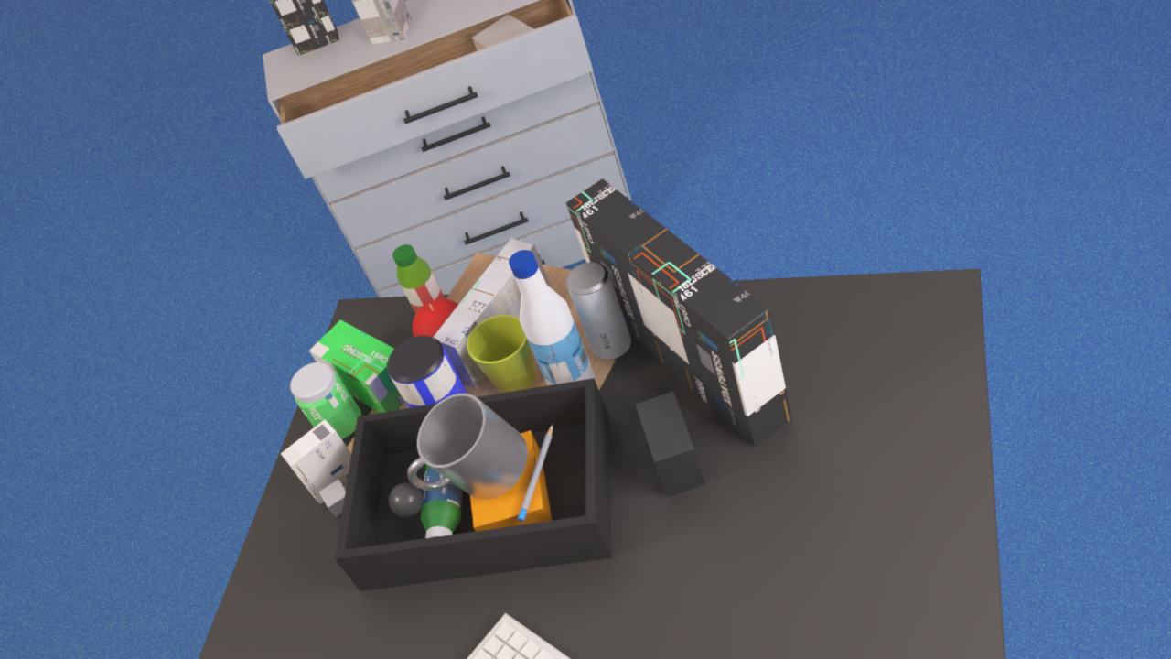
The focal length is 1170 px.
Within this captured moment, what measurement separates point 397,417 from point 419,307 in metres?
0.23

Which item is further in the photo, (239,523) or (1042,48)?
(1042,48)

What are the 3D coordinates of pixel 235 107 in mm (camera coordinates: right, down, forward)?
(-1104, -700, 3696)

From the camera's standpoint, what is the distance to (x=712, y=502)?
52.08 inches

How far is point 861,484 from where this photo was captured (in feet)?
4.23

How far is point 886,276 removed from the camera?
1476 millimetres

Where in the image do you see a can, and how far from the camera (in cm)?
(423, 372), 141.4 cm

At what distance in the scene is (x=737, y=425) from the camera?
1.36m

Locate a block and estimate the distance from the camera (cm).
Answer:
(670,444), 130.3 cm

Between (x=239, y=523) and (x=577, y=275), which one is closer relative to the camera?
(x=577, y=275)

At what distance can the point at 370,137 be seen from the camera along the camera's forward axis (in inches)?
92.42

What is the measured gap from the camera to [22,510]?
2.77 m

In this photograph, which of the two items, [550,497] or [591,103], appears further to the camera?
[591,103]

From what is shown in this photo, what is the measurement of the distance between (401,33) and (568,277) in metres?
1.13

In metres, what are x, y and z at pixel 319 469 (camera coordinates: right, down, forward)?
(-0.325, 0.170, 1.432)

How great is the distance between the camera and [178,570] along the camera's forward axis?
2.53 meters

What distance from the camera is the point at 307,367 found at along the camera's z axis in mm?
1487

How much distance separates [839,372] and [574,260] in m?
1.49

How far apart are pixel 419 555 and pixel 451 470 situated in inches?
4.17
